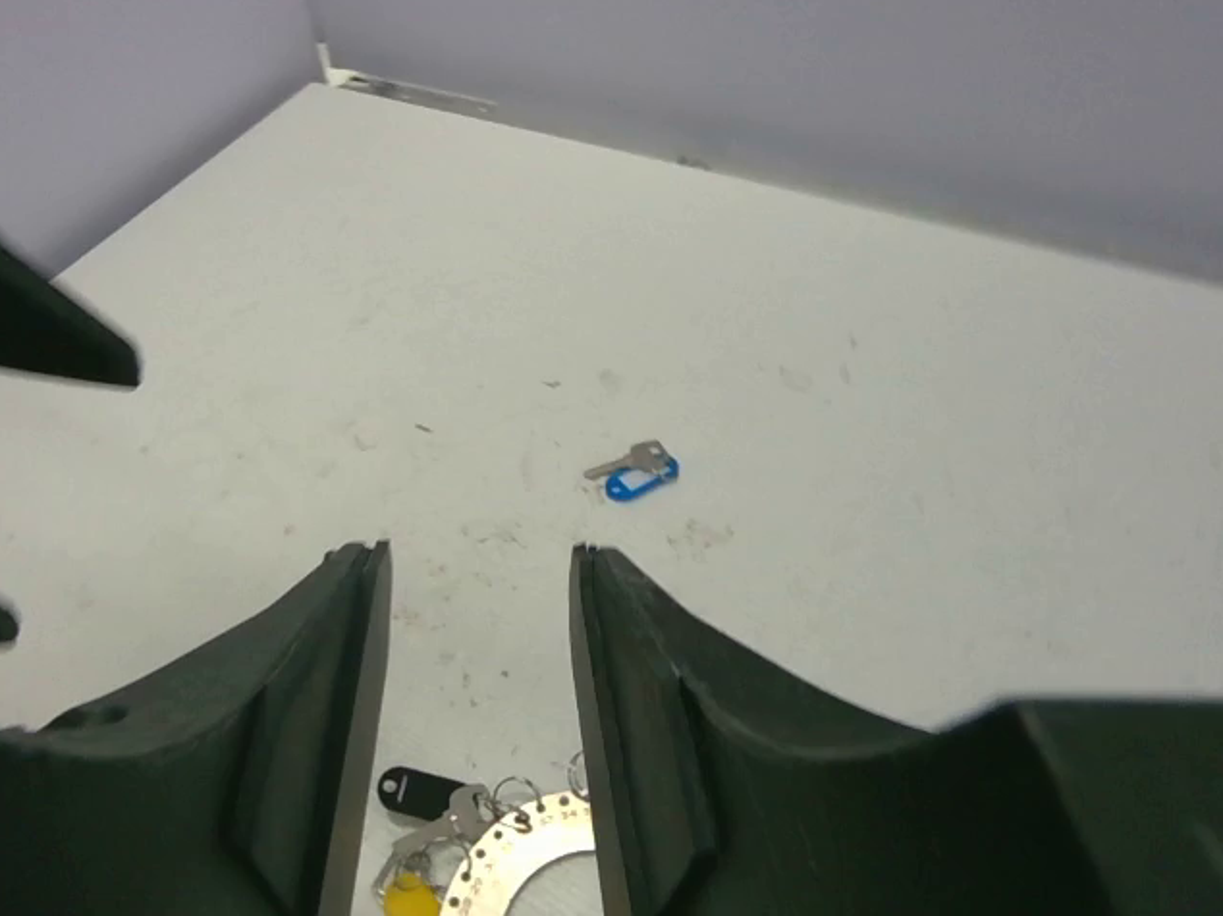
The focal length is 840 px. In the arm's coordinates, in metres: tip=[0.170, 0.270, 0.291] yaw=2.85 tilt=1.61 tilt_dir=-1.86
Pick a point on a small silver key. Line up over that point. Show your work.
Small silver key: at (645, 458)
Where the gripper would land: below the image
Gap right in the image: about 0.066 m
Gap up in the image: about 0.264 m
Image right, in the arm's axes = (cos(yaw), sin(yaw)) = (cos(2.85), sin(2.85)) = (-0.958, 0.287)
Image up, in the arm's axes = (-sin(yaw), cos(yaw)) = (-0.287, -0.958)
Move = gap right * image right + gap up * image up = 0.066 * (-0.958, 0.287) + 0.264 * (-0.287, -0.958) = (-0.139, -0.234) m
Goal = tip + move = (0.170, 0.270) + (-0.139, -0.234) = (0.031, 0.036) m
Length of the move = sqrt((-0.139)^2 + (-0.234)^2) = 0.272 m
Lined up before the move (within 0.02 m)? 0.272 >= 0.02, so no
